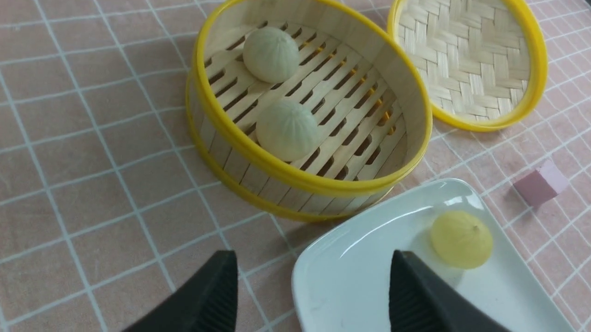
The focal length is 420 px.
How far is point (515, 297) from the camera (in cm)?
39.4
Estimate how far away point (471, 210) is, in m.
0.418
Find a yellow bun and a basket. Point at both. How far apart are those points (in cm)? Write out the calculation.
Yellow bun: pixel (461, 240), depth ≈ 36.2 cm
Basket: pixel (286, 175), depth ≈ 29.8 cm
Difference in the image plane ≈ 16.0 cm
Depth difference = 36.2 - 29.8 = 6.4 cm
Distance = sqrt(difference in the image plane^2 + depth difference^2) = sqrt(16.0^2 + 6.4^2) = 17.2 cm
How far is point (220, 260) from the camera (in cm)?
10.7
